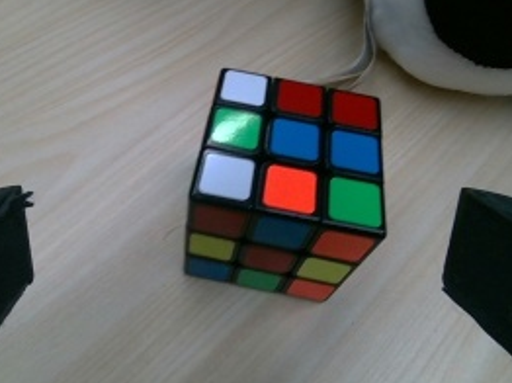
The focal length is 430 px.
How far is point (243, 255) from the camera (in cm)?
14.2
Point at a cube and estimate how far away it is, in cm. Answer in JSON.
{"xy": [288, 202], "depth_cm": 12.0}
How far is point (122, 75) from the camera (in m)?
0.226
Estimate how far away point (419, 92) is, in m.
0.234
